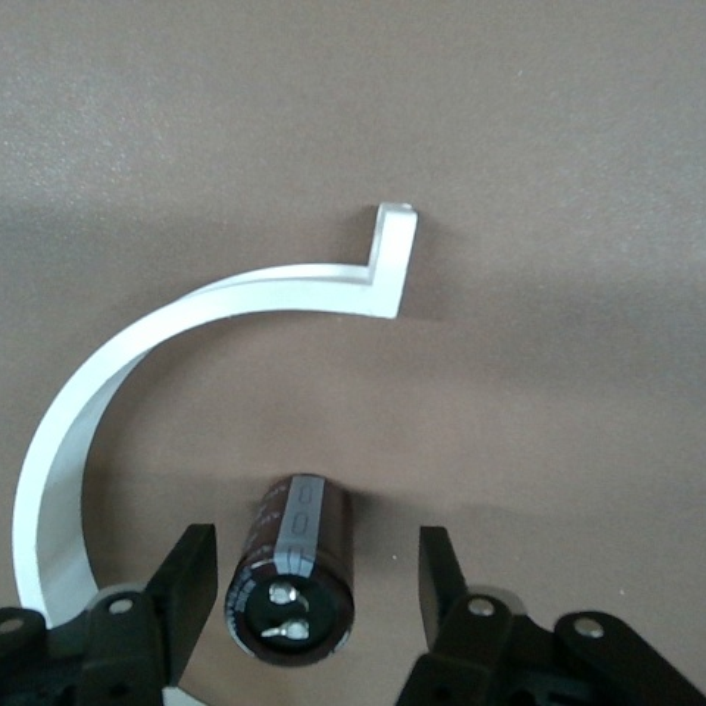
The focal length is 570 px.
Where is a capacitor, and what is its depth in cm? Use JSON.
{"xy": [290, 596], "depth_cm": 12.6}
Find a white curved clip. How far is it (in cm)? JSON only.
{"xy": [55, 577], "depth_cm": 15.6}
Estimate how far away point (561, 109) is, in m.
0.145
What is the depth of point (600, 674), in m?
0.093
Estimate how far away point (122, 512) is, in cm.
17.0
